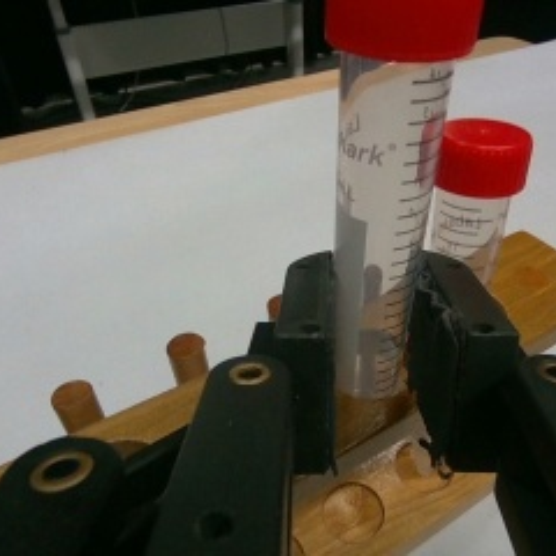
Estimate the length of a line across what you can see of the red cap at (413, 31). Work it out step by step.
True span ≈ 2.0 cm
Endpoints: (327, 31), (478, 31)
Span in pixels = 478 - 327 = 151 px
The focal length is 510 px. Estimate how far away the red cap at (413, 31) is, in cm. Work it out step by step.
Depth = focal length * true span / span in pixels = 510 * 2.0 / 151 = 6.8 cm
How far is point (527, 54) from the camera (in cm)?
57.7
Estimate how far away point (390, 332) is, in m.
0.093
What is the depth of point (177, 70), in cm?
210.4
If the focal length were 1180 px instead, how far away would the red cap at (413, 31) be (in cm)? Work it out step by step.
Depth = focal length * true span / span in pixels = 1180 * 2.0 / 151 = 15.6 cm
